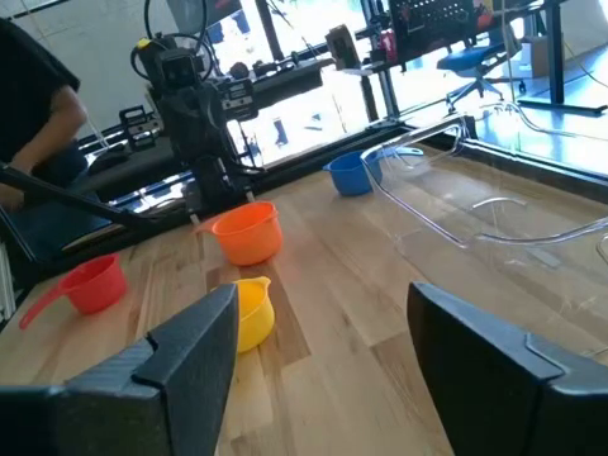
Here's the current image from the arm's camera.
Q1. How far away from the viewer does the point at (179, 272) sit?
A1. The camera is 57.1 cm from the point at (179, 272).

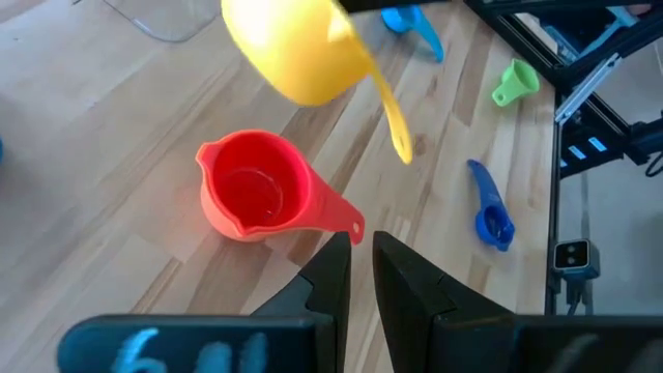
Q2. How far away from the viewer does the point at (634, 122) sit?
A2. The camera is 78.0 cm from the point at (634, 122).

